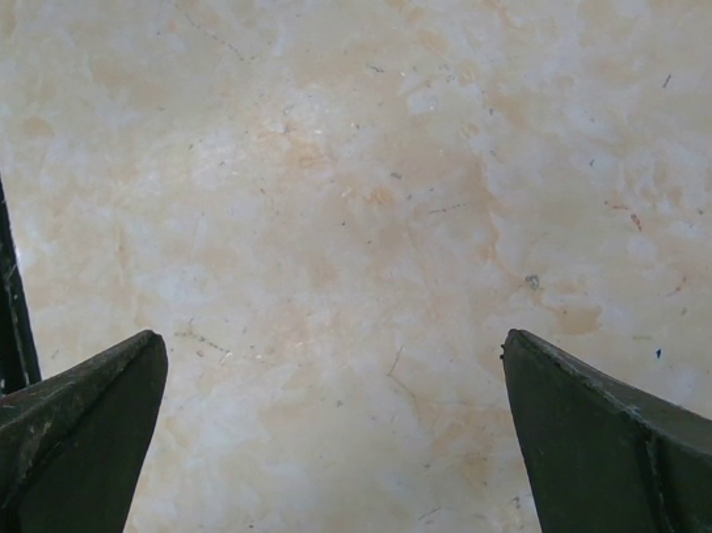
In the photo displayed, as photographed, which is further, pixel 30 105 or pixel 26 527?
pixel 30 105

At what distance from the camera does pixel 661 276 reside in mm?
264

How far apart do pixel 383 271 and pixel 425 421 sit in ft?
0.248

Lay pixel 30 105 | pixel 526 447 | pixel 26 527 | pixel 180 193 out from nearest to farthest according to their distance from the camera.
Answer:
pixel 26 527
pixel 526 447
pixel 180 193
pixel 30 105

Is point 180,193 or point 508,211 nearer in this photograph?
point 508,211

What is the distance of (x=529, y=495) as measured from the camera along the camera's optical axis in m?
0.259

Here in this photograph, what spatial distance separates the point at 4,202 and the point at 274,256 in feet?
0.564

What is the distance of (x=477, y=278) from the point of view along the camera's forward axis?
27.8cm

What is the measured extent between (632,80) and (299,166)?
0.173 meters

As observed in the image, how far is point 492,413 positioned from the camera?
0.877 feet

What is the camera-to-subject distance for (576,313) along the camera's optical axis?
0.268 m

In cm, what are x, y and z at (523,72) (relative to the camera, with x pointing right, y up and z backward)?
(8.6, 9.9, -29.0)

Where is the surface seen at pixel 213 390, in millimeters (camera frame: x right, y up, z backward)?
(-74, -64, -291)

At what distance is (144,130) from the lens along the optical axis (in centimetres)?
32.2

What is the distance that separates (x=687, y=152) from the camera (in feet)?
0.889

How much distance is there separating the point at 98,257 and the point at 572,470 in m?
0.282

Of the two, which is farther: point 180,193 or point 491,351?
point 180,193

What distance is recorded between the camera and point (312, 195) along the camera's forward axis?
29.9 cm

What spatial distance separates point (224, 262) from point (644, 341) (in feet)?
0.688

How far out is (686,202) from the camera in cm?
26.7

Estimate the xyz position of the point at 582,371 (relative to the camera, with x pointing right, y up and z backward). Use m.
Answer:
(0.045, -0.021, -0.113)

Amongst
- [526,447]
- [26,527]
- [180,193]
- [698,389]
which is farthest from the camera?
[180,193]

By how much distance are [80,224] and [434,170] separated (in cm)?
20.1
